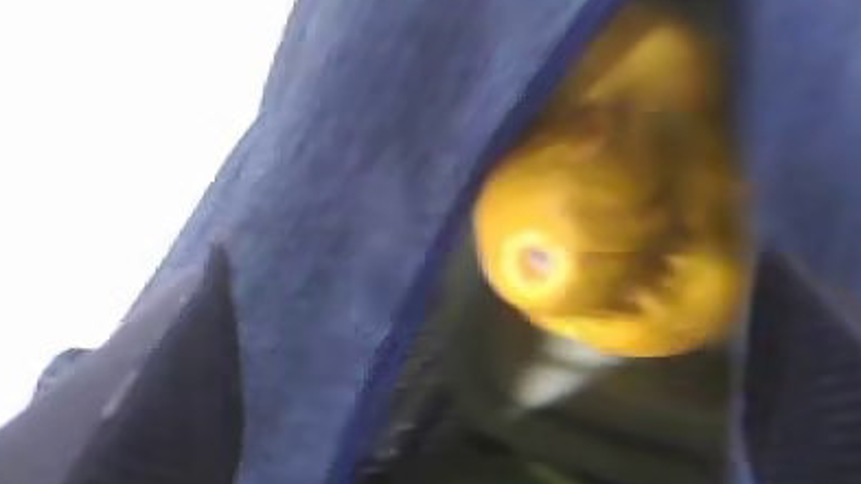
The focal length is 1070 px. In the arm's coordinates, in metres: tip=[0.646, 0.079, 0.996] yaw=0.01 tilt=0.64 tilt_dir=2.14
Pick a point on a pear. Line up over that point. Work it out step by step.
Pear: pixel (616, 237)
Spot straight below the gripper: (619, 293)
Offset right in the picture ≈ 0.000 m
Offset up in the picture ≈ 0.010 m
Picture right, in the arm's axes = (cos(yaw), sin(yaw)) = (cos(0.01), sin(0.01)) = (1.000, 0.010)
Picture up, in the arm's axes = (-sin(yaw), cos(yaw)) = (-0.010, 1.000)
Move = offset right · picture right + offset up · picture up = 0.000 · (1.000, 0.010) + 0.010 · (-0.010, 1.000) = (0.000, 0.010) m
Target = tip + move = (0.646, 0.079) + (0.000, 0.010) = (0.646, 0.089) m
Length of the move = √(0.000² + 0.010²) = 0.010 m
Lined up already (within 0.02 m)? 0.010 < 0.02, so yes
